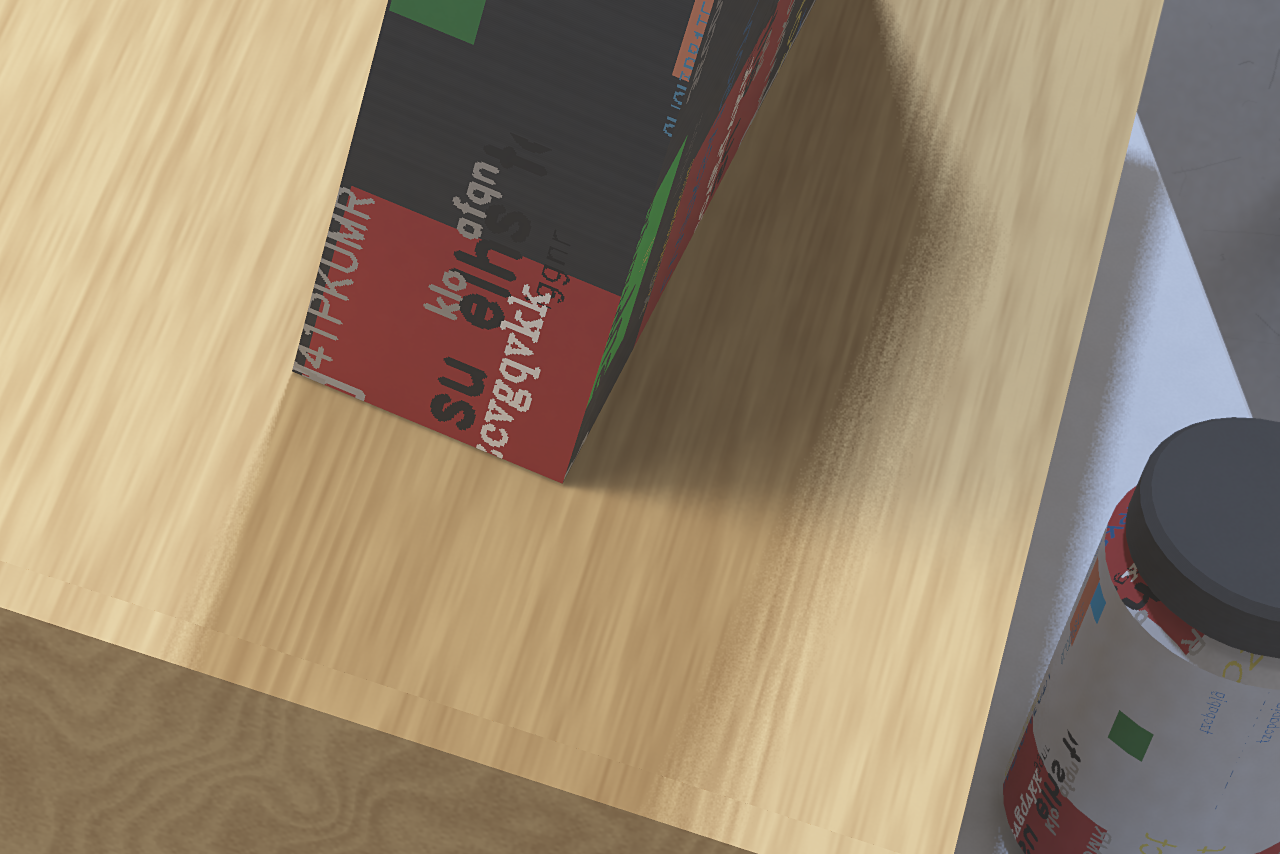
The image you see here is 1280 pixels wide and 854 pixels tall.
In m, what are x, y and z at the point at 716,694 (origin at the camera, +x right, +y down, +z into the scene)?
(0.014, 0.048, 1.015)

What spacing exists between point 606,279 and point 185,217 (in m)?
0.103

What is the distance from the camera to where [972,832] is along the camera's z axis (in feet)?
4.200

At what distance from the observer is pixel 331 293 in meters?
1.030

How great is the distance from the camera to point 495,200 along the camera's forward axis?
1.002 m

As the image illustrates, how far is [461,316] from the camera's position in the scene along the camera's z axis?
1.023m

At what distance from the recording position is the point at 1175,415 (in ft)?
4.562

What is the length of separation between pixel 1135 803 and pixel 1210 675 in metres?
0.045

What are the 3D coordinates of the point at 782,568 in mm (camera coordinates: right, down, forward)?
(26, 26, 1040)

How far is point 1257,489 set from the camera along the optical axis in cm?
121.9

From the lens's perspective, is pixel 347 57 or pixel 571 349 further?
pixel 347 57

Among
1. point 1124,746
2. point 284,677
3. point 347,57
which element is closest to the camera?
point 284,677

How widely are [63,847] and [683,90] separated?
18.4 centimetres

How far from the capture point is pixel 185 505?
40.06 inches

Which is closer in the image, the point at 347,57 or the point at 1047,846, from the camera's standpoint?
the point at 347,57

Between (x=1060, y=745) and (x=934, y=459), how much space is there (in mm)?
194

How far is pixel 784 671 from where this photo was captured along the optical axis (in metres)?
1.022

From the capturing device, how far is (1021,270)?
1.111m

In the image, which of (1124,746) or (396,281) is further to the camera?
(1124,746)

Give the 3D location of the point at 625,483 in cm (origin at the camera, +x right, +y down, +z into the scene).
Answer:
(-0.3, 1.0, 104.6)

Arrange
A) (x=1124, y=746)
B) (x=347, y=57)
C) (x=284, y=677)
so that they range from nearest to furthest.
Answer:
(x=284, y=677) < (x=347, y=57) < (x=1124, y=746)

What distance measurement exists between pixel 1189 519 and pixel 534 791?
259 millimetres

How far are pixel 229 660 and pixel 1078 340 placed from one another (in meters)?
0.199
